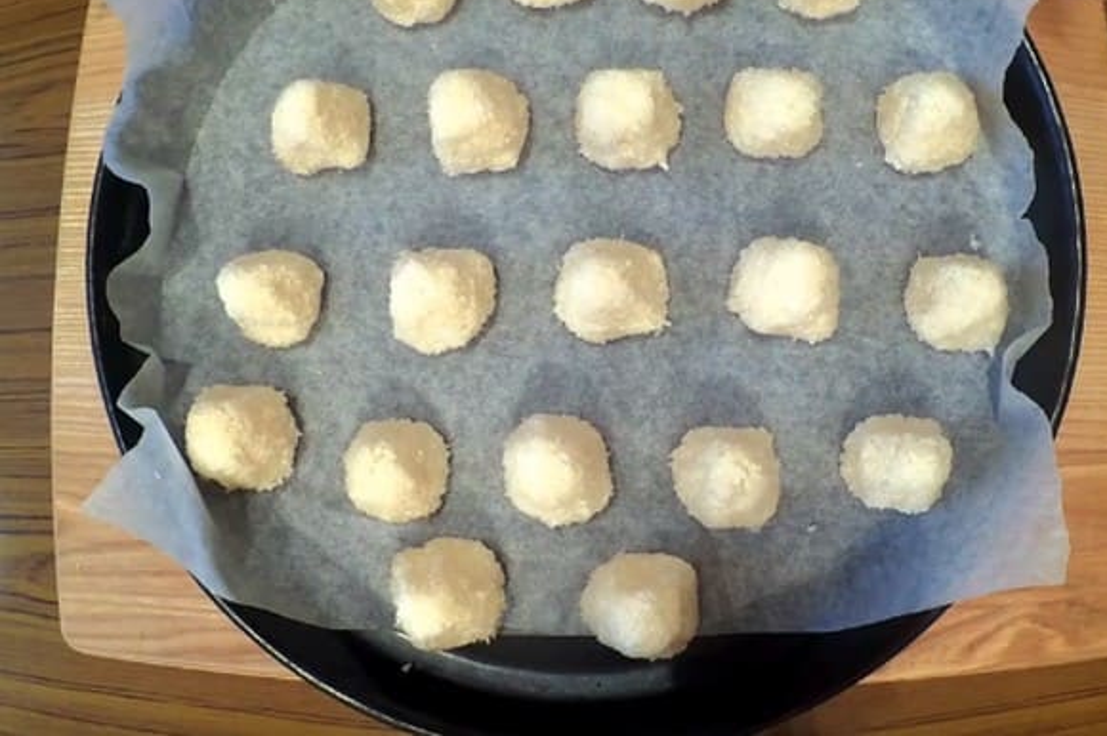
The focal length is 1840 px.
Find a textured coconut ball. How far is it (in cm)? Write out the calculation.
Position in the image: (642, 605)
Endpoints: (583, 597), (699, 611)
Apparent span = sqrt((699 - 583)^2 + (611 - 597)^2) = 117 px
Real span ≈ 3.6 cm
Distance = focal length * real span / apparent span = 1840 * 3.6 / 117 = 56.6 cm
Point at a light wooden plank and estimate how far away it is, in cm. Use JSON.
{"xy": [968, 637], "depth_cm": 59.1}
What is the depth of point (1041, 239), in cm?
58.9
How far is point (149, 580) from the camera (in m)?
0.588
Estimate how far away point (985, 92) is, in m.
0.592
